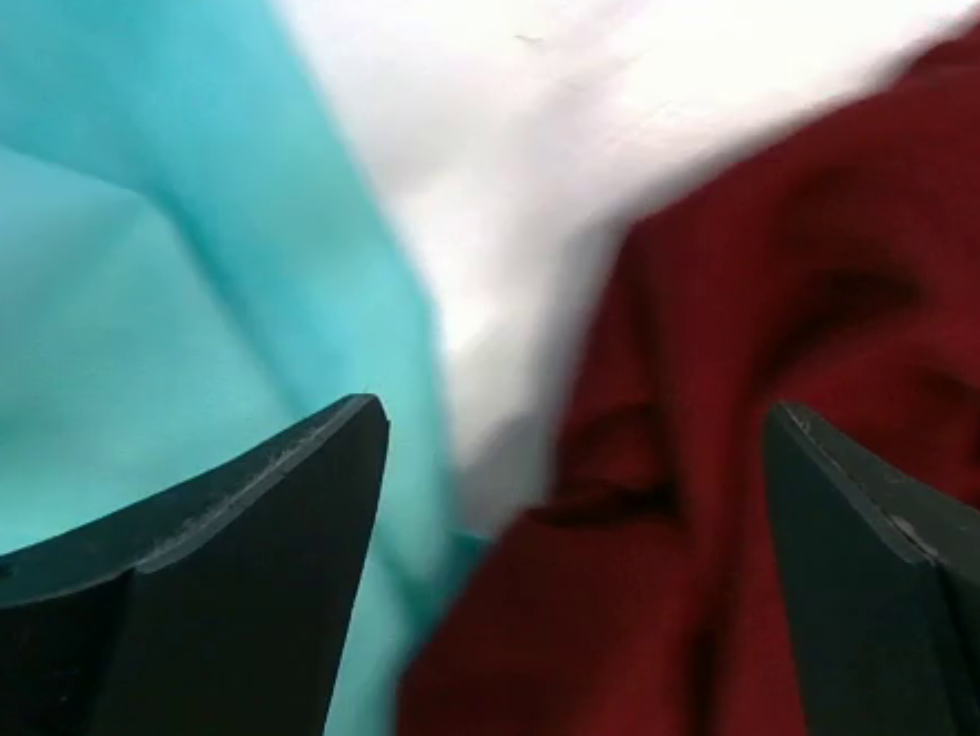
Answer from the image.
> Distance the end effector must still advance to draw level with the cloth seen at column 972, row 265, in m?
0.052
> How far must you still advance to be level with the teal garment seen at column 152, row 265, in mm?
40
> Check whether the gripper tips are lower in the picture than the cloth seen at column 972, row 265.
yes
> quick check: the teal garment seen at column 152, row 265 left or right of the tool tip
left
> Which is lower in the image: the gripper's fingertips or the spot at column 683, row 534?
the spot at column 683, row 534
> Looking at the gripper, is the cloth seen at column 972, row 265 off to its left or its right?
right
